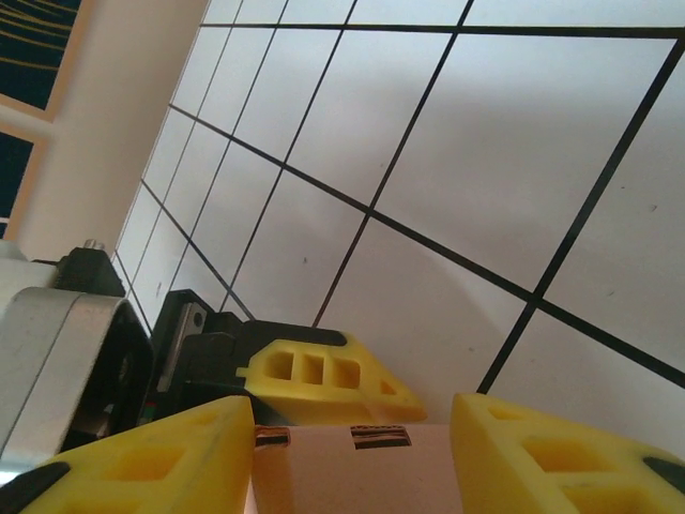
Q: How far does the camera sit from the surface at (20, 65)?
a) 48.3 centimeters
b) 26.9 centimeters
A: a
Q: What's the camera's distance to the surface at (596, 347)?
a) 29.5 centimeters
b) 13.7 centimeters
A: b
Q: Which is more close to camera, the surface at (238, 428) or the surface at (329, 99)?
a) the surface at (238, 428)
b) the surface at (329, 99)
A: a
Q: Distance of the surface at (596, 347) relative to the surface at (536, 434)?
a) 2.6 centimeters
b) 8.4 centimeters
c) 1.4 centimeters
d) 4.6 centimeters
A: b
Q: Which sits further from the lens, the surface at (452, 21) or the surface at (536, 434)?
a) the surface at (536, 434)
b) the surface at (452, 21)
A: b
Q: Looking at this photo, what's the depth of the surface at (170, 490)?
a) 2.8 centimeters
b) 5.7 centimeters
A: b
